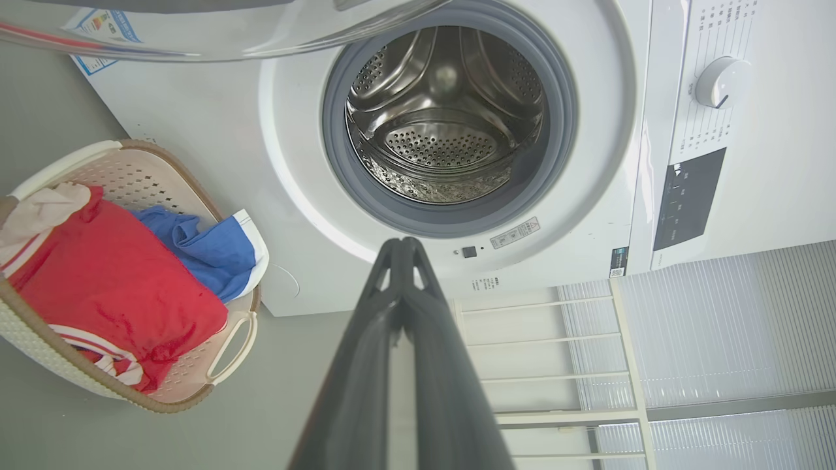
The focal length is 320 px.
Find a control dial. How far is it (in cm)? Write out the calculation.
Position in the image: (723, 80)
Edges: (716, 108), (730, 57)
Size in the image = sqrt((730 - 716)^2 + (108 - 57)^2) = 53 px
Physical size ≈ 5.7 cm
Depth = focal length * physical size / size in the image = 320 * 5.7 / 53 = 34.4 cm
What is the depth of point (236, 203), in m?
0.520
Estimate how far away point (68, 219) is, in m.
0.368
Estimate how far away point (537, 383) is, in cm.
185.3
